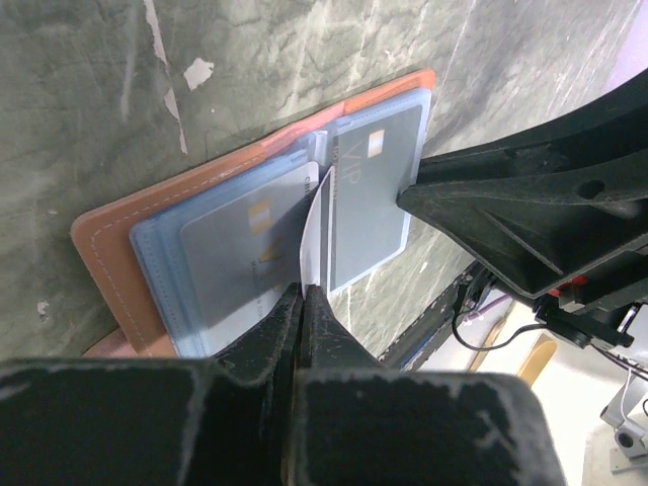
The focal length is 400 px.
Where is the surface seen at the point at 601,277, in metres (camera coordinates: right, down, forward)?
(0.124, 0.014, 0.174)

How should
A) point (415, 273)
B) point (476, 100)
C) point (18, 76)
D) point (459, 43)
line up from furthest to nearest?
point (415, 273) > point (476, 100) > point (459, 43) > point (18, 76)

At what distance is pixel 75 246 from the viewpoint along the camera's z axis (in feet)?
0.320

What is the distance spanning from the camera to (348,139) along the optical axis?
0.497 feet

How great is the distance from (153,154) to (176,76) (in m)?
0.021

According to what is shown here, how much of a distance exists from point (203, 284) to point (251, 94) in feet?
0.197

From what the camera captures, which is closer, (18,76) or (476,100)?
(18,76)

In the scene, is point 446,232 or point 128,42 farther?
point 446,232

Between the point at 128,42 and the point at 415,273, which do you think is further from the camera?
the point at 415,273

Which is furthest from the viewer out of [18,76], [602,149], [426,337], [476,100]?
[426,337]

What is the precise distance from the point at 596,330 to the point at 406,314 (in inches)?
8.39

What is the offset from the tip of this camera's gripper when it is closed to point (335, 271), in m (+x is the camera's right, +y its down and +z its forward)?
(0.005, -0.006, 0.041)

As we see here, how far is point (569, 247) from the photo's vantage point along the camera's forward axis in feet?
0.569

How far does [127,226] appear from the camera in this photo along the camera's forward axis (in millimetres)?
104

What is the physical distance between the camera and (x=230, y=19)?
0.103m

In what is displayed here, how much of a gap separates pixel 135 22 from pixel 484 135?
247 mm

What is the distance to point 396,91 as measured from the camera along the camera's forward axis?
166mm

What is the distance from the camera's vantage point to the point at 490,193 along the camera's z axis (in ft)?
0.551

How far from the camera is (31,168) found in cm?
8.6

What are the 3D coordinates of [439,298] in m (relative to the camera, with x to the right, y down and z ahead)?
(0.115, 0.052, 0.390)

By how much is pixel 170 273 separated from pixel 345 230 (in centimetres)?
8.7

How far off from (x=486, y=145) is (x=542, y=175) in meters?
0.035

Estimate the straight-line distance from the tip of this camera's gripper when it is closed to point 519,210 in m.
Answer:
0.094

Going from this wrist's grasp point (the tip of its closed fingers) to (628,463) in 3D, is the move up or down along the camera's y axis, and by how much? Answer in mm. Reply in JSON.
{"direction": "down", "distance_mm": 394}

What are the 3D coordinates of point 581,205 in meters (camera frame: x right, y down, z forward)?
(0.106, -0.017, 0.160)

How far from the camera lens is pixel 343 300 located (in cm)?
23.3

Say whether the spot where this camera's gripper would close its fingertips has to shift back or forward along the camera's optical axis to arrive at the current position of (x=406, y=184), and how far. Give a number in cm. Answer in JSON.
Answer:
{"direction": "forward", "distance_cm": 4.9}
